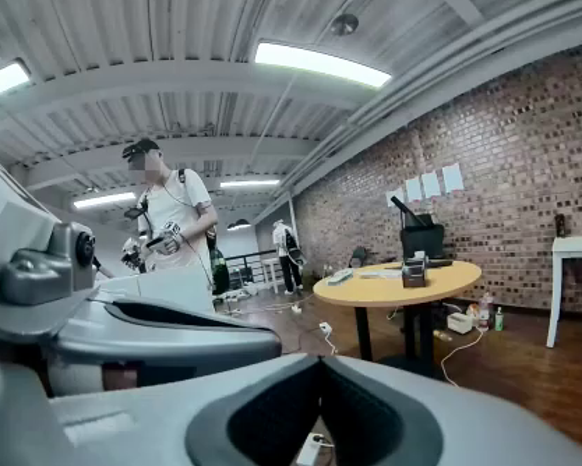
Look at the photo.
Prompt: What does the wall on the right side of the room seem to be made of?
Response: It seems to be made of bricks in mixed shades of brown.

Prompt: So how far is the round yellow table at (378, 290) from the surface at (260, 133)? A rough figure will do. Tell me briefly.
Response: 3.5m

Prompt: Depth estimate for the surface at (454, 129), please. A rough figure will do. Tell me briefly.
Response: Maybe 1.8m.

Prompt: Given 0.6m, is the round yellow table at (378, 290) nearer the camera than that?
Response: No

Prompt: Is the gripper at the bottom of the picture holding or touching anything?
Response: No, its dark jaws don't appear to be holding or touching anything.

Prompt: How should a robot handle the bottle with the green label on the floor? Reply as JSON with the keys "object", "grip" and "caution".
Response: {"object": "bottle with green label", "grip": "close gently around the middle of its body and keep it upright", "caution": "avoid squeezing hard or knocking over the things beside it, as it may contain liquid"}

